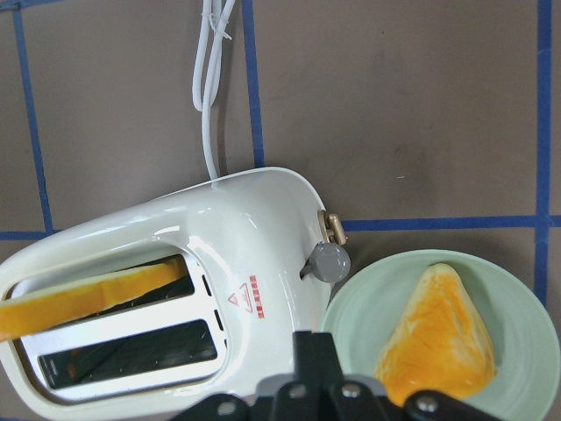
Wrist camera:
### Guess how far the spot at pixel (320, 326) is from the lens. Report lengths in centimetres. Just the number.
25.9

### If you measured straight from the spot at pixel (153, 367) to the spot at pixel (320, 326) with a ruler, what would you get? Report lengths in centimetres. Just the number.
11.1

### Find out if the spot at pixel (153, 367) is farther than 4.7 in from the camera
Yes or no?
Yes.

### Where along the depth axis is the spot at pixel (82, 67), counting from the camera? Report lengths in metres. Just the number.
0.404

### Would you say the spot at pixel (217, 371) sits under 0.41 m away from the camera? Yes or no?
Yes.

